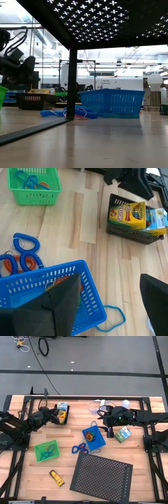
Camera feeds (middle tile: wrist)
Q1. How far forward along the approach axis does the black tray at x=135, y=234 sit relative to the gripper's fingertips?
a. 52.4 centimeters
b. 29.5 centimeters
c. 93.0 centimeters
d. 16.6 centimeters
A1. b.

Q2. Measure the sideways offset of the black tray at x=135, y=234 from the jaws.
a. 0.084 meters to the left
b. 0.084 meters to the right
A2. b.

